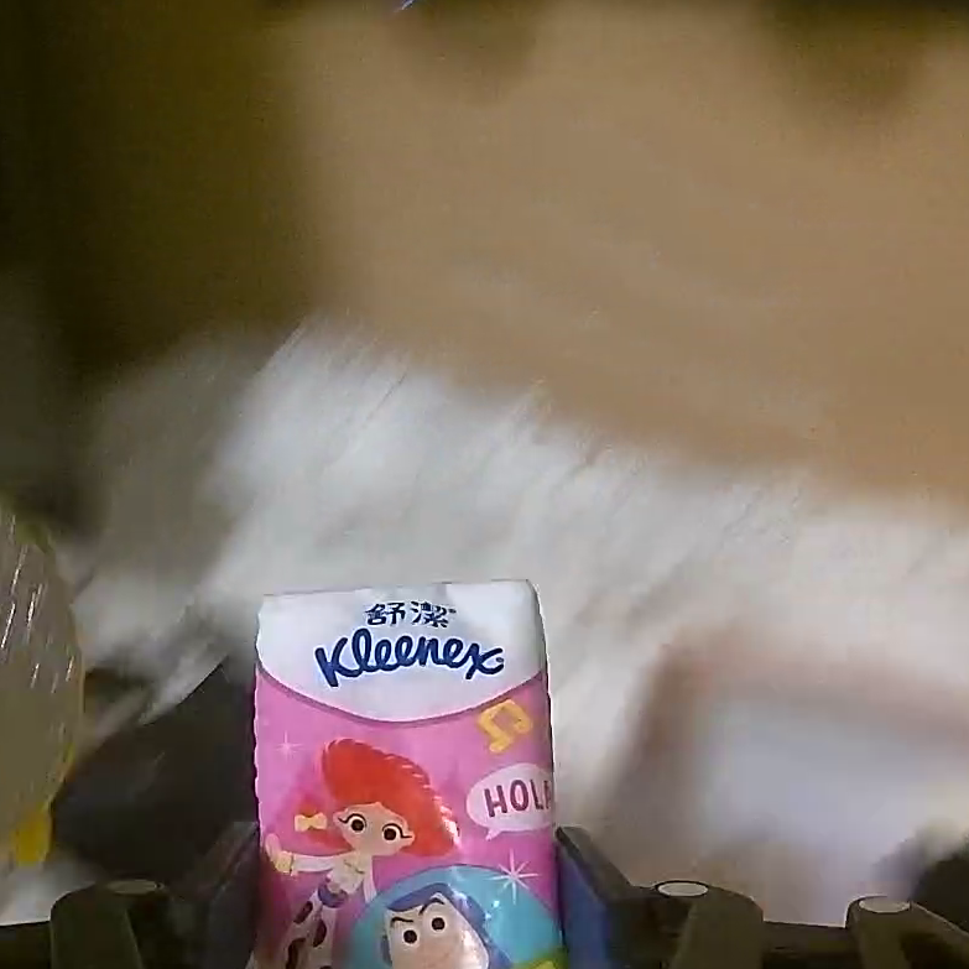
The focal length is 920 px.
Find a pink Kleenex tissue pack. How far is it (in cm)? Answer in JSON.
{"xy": [409, 946], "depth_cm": 11.2}
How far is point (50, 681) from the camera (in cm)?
21.5
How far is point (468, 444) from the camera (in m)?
0.40
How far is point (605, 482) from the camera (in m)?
0.39
